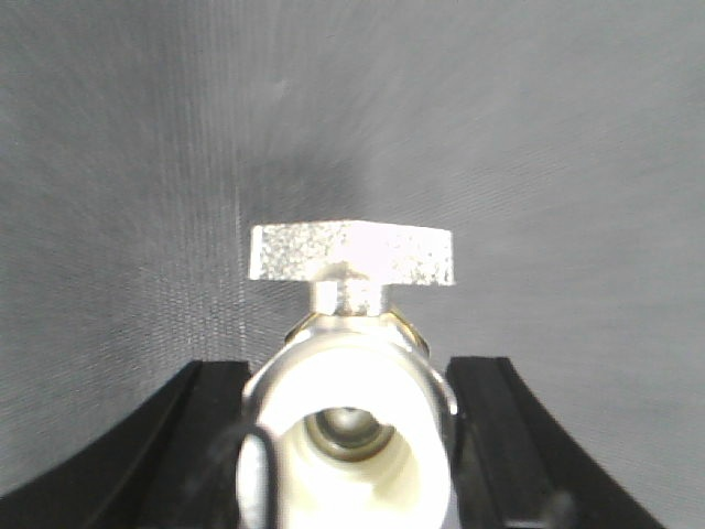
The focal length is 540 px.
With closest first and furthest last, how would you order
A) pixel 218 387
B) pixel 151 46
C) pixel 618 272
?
pixel 218 387, pixel 151 46, pixel 618 272

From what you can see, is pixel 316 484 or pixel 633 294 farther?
pixel 633 294

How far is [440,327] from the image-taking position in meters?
0.21

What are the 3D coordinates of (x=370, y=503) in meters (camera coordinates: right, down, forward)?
(0.006, 0.051, 0.106)

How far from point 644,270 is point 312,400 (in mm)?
168

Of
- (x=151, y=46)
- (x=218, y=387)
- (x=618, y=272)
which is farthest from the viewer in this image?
(x=618, y=272)

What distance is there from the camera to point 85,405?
0.20 meters

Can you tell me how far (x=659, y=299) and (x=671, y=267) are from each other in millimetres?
13

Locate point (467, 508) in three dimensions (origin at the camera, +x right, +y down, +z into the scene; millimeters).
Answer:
(21, 43, 88)

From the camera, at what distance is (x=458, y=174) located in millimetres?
203

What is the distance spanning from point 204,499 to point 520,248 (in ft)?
0.53

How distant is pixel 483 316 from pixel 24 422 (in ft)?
0.57

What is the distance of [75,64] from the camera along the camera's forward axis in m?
0.19

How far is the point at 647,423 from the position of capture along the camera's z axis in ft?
0.71

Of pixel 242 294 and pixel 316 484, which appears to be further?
pixel 242 294

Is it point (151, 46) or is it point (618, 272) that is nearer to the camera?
point (151, 46)

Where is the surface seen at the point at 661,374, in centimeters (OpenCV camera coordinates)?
(12.6, 5.2, 21.5)

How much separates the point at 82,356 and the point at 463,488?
0.509 ft

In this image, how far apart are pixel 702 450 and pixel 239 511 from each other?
210 mm

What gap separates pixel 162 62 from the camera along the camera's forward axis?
0.19 m

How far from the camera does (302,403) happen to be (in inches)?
3.77

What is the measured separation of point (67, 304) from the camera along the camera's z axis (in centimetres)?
19.6

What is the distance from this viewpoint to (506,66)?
0.654ft
